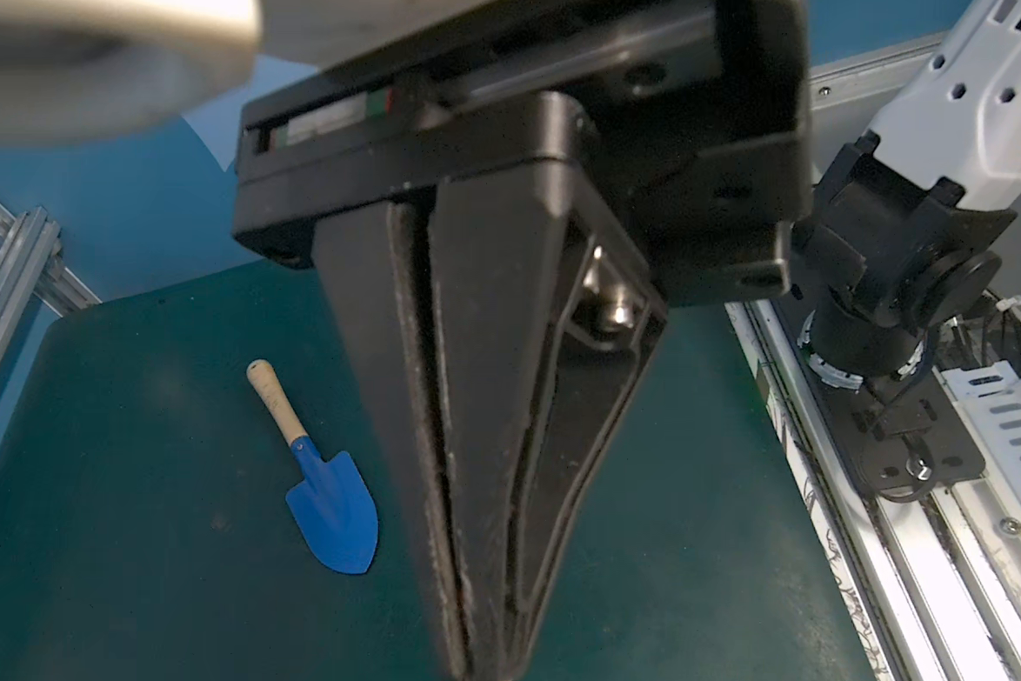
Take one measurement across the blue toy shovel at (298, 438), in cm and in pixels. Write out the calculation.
True size ~ 20.1 cm
Edge pixels: (258, 359), (365, 571)
Apparent size = sqrt((365 - 258)**2 + (571 - 359)**2) = 237 px
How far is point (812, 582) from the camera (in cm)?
35.1
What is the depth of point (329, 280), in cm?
10.7
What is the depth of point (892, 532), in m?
0.352
